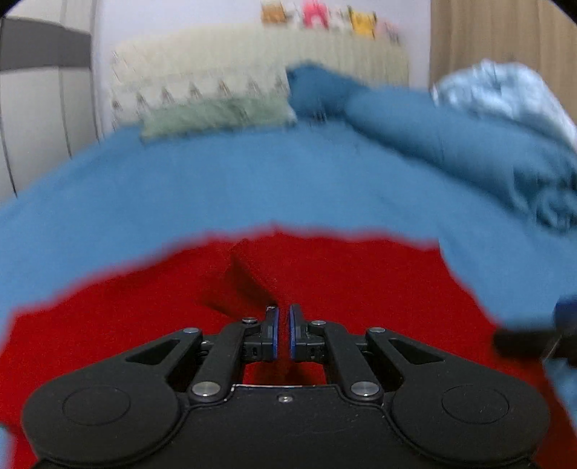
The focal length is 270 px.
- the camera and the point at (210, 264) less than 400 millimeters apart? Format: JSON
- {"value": true}
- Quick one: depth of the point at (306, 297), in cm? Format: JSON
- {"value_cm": 22.6}
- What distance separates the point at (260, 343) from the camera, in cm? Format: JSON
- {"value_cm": 9.8}
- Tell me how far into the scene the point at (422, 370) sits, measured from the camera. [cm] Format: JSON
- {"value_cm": 6.4}
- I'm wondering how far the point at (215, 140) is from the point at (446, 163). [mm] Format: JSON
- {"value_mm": 674}
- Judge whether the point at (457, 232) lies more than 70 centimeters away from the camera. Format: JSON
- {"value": false}
